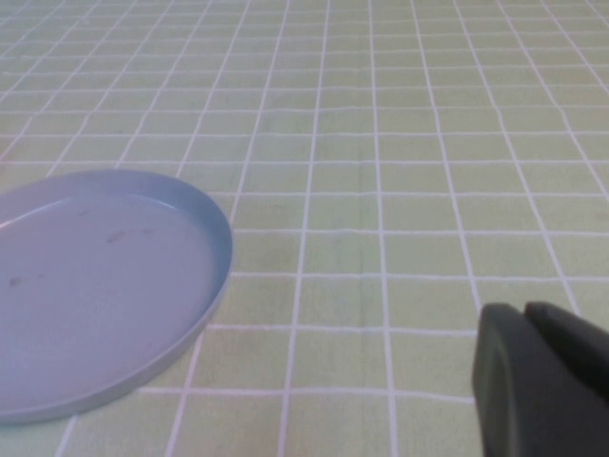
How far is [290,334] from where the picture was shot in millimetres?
312

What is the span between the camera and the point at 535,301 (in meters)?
0.327

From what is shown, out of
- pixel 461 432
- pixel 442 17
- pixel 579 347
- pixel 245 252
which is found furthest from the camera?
pixel 442 17

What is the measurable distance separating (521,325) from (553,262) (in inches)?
10.75

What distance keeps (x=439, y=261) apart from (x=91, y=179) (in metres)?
0.246

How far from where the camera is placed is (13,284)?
0.347 m

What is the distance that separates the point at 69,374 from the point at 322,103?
33.3 centimetres

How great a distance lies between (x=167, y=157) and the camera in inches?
18.17

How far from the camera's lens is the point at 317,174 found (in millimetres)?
436

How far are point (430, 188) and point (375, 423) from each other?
20.0 centimetres

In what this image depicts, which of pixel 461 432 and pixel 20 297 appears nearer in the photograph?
pixel 461 432

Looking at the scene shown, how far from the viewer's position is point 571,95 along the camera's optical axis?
1.720ft

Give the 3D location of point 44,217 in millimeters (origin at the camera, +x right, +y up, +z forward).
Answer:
(-175, 16, 393)

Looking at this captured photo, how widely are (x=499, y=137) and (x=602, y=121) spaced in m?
0.093

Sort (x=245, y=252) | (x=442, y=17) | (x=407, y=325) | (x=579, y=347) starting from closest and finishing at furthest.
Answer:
(x=579, y=347) → (x=407, y=325) → (x=245, y=252) → (x=442, y=17)

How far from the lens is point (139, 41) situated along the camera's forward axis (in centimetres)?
65.5

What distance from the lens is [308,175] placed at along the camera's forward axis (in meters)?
0.435

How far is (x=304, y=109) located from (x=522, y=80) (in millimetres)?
213

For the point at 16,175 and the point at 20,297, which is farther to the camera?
the point at 16,175

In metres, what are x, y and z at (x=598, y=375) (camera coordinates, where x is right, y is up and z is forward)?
(0.045, -0.021, 0.089)

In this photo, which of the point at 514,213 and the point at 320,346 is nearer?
the point at 320,346

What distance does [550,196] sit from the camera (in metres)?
0.404

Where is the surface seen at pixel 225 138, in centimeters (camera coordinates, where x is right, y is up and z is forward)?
(-6.4, 8.6, 48.2)
